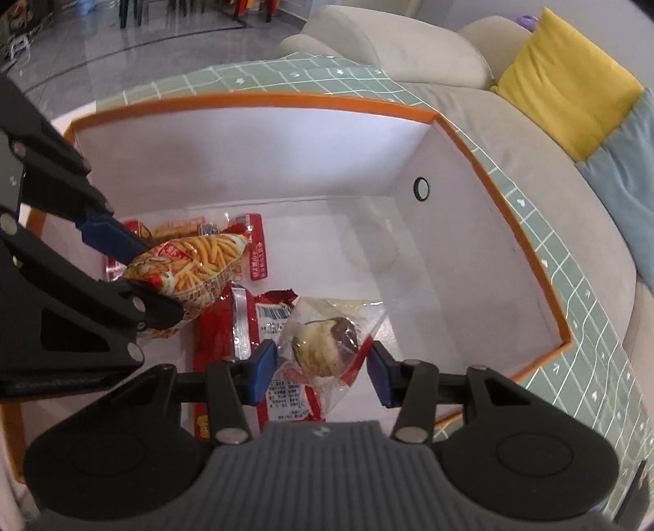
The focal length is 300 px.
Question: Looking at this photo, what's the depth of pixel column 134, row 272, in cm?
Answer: Roughly 12.4 centimeters from the viewpoint.

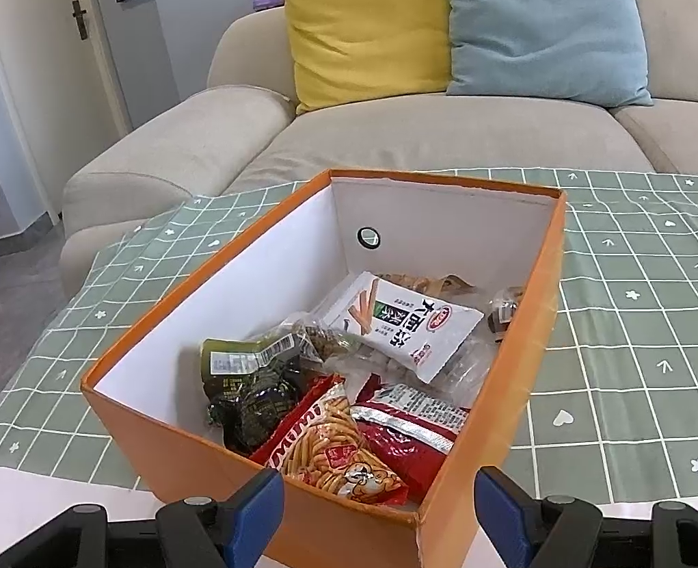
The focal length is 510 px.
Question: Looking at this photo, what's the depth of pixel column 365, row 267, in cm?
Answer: Roughly 49.7 centimeters from the viewpoint.

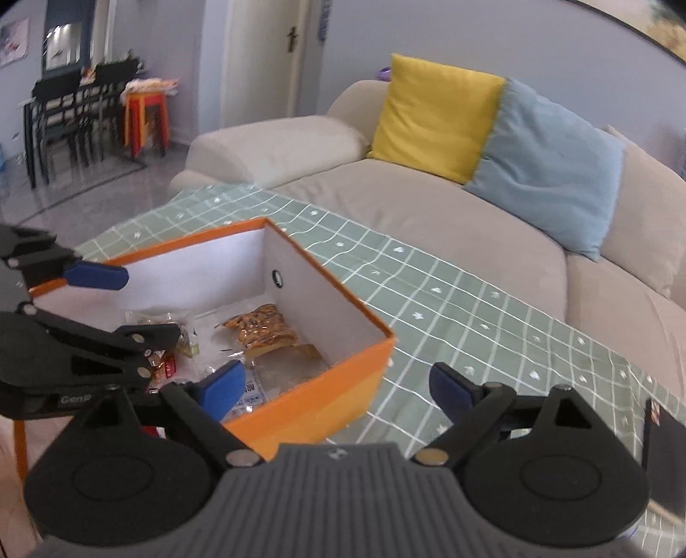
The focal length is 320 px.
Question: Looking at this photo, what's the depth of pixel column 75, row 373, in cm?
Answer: Roughly 9.1 centimeters from the viewpoint.

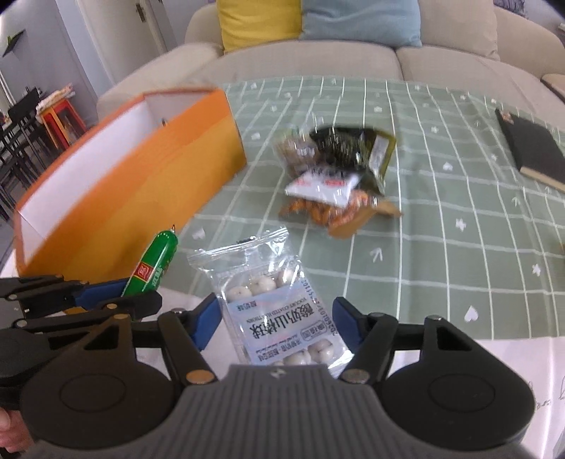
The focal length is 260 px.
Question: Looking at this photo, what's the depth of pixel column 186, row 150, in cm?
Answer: Roughly 25.9 centimeters from the viewpoint.

